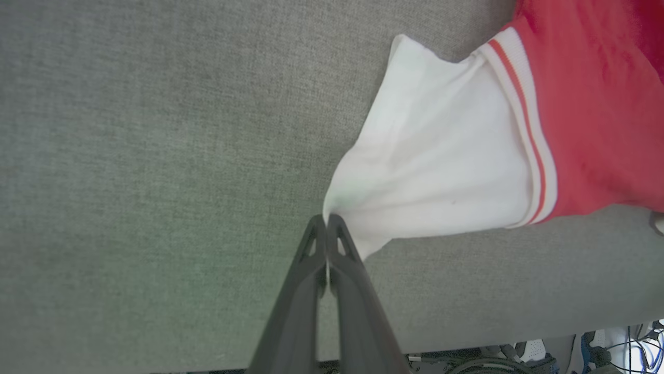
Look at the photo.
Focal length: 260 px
Input: Estimate the distance between the camera and the point at (445, 121). Give it in centimetres.
Output: 11.7
Input: Give the depth of the point at (128, 350) relative to the camera. Give it in centimetres.
Output: 10.6
Input: What's the distance from my viewpoint to the point at (520, 344) in centimetres?
Output: 19.6
Input: Tell me how far it is between the point at (305, 194) and the point at (325, 176). Give it in centimetres.
Output: 1.2
Input: the depth at the point at (289, 53) in centimetres?
Output: 10.5
